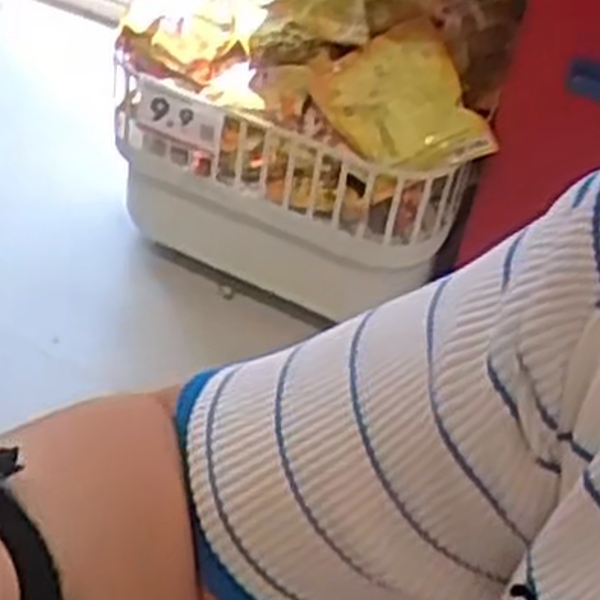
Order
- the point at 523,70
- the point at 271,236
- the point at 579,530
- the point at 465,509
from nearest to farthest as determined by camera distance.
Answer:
the point at 579,530 < the point at 465,509 < the point at 523,70 < the point at 271,236

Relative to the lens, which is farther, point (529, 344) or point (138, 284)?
point (138, 284)

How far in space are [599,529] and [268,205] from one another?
102.9 cm

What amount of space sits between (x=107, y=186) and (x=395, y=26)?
597mm

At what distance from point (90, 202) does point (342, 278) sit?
0.483m

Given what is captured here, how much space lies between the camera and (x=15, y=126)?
5.478ft

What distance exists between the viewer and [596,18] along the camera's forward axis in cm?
105.2

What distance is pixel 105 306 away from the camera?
5.170 ft

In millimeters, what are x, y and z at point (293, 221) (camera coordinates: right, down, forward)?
(-7, -85, 1285)

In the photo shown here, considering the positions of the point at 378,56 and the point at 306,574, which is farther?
the point at 378,56

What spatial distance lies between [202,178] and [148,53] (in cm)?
14.9

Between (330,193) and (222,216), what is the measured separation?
0.141 m

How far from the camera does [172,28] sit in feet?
4.214

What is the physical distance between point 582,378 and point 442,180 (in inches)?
36.98

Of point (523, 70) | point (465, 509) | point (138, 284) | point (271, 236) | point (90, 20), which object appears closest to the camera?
point (465, 509)

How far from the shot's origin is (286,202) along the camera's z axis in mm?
1276

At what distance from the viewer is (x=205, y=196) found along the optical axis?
131.1 centimetres

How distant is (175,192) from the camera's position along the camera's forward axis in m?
1.330

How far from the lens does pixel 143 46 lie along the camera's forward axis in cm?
127.6

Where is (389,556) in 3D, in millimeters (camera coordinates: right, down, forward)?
(24, 70, 338)

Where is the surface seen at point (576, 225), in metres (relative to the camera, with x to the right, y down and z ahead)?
(0.067, -0.018, 0.296)

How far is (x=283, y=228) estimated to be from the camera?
129.5 cm
